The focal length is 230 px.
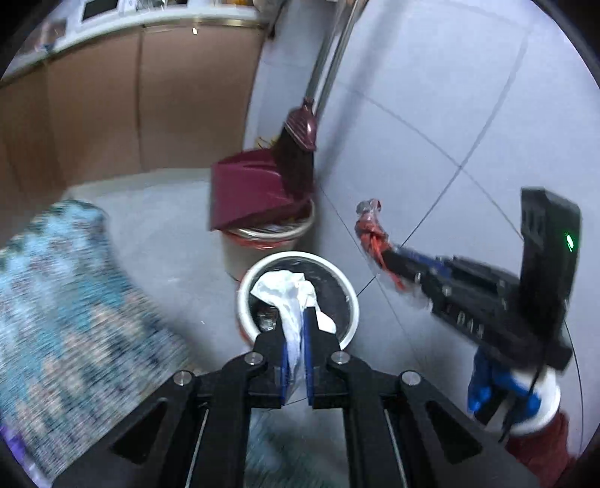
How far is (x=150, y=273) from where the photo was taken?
2.172 feet

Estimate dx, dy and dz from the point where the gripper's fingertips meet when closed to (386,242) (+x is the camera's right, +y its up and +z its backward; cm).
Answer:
(7.3, 4.3, -4.8)

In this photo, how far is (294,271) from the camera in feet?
1.769

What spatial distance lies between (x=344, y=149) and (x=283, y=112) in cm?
31.1

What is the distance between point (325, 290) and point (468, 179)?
400 millimetres

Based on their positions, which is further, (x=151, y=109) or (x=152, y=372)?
(x=151, y=109)

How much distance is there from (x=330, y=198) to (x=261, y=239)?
0.242m

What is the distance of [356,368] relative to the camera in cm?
7.4

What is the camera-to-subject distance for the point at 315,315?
11.4 centimetres

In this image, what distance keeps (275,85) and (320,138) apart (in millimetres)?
240

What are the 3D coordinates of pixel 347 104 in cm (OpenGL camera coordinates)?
(12.7, 37.3, -48.6)

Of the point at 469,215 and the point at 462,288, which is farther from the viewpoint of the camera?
the point at 469,215

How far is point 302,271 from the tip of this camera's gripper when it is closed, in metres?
0.413

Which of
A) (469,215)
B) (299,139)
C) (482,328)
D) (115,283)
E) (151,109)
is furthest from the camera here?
(151,109)

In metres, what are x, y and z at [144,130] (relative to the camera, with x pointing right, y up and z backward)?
(-0.611, 0.488, -0.677)

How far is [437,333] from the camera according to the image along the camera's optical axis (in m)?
0.348

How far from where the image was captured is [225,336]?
2.032 ft

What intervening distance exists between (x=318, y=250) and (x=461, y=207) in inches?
19.19

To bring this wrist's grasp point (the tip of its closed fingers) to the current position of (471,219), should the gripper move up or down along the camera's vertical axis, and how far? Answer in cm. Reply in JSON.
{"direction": "up", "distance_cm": 8.5}

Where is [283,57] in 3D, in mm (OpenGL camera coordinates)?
(-41, 599, -519)

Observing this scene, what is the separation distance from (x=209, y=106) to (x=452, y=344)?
104.3 cm

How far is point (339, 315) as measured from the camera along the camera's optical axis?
0.505 meters

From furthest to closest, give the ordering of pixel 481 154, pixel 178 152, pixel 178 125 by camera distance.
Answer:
pixel 178 152, pixel 178 125, pixel 481 154

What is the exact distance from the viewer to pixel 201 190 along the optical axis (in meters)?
0.966

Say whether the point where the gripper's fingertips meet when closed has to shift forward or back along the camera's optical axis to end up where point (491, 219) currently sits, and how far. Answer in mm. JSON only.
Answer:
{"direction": "forward", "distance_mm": 109}

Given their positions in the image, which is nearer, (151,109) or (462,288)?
(462,288)

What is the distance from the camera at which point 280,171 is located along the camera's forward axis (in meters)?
0.592
